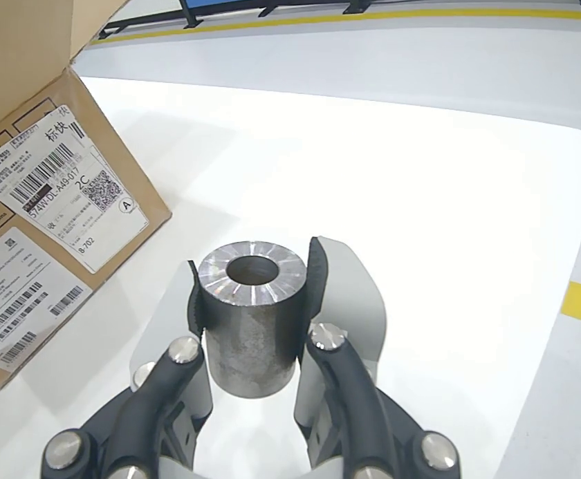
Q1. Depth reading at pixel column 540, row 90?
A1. 1273 mm

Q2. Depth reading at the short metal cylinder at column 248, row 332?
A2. 105 mm

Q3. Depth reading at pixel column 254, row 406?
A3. 211 mm

